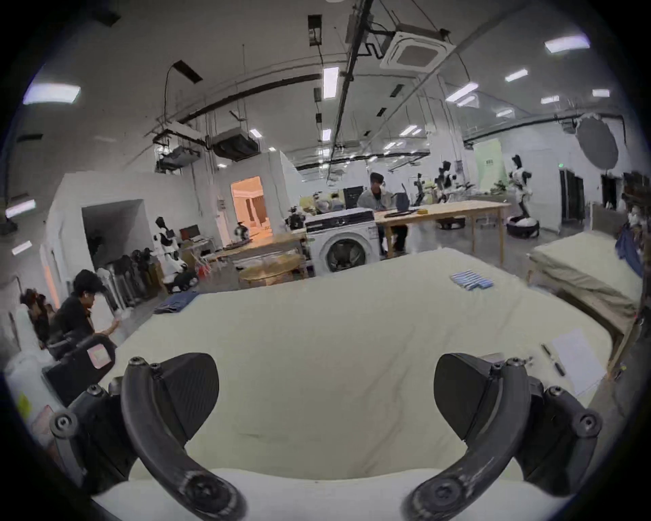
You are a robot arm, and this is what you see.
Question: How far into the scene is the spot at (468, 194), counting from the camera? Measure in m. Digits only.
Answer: 3.662

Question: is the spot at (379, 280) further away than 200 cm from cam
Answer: No

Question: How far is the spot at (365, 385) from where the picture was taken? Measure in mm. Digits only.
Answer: 388

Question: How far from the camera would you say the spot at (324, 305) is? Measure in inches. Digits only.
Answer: 31.3

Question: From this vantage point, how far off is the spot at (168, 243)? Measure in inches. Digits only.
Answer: 118.1

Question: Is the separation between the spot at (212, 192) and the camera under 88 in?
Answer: No

